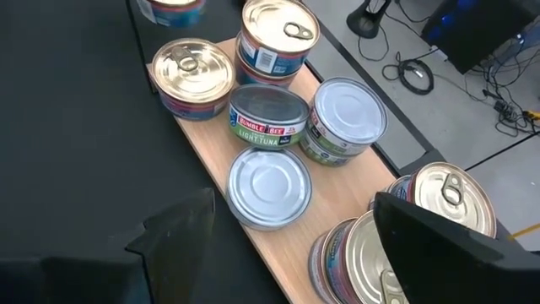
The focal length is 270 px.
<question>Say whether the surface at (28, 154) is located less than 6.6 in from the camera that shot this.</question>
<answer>no</answer>
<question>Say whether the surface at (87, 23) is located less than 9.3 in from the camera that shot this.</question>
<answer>no</answer>
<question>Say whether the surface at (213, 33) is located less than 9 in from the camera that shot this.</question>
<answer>no</answer>
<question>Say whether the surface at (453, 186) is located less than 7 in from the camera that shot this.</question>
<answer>no</answer>
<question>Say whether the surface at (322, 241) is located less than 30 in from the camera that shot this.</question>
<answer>yes</answer>
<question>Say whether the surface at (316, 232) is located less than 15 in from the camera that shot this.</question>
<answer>yes</answer>
